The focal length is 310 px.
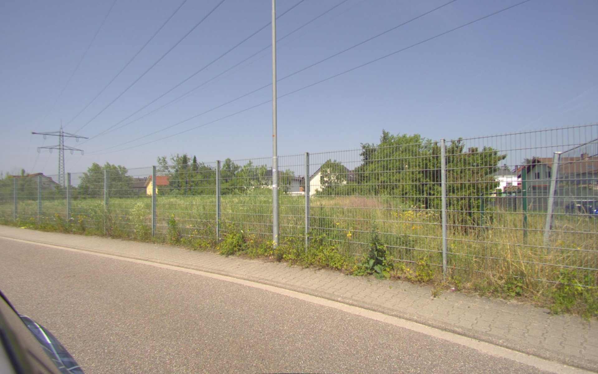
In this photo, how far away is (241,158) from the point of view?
7030mm

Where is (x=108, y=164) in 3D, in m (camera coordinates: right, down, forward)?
(-38.27, -4.22, 63.91)

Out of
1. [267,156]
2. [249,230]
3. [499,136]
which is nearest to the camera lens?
[499,136]

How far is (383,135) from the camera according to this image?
4701 cm

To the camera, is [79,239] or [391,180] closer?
[79,239]

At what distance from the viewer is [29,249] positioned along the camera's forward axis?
8.04 meters

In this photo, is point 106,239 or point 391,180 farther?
point 391,180

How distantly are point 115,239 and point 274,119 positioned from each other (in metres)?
6.31

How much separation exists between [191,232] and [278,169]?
10.8ft

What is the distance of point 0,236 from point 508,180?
14426 mm

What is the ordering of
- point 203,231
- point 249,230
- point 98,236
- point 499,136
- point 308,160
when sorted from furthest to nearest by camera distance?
point 98,236 → point 203,231 → point 249,230 → point 308,160 → point 499,136

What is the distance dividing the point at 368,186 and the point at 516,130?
24.8 m

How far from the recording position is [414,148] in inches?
1112

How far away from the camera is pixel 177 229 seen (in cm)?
854

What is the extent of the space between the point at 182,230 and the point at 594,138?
9.11 m

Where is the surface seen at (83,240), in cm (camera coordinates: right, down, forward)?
(-623, 157, 917)

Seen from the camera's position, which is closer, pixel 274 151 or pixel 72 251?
pixel 274 151

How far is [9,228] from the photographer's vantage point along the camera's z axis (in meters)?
12.8

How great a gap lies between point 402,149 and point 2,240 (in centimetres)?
2813

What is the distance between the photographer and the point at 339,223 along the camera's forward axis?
232 inches

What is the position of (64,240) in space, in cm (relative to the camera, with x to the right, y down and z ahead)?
(-691, 160, 932)

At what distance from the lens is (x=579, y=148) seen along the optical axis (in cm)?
447

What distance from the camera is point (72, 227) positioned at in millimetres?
11014
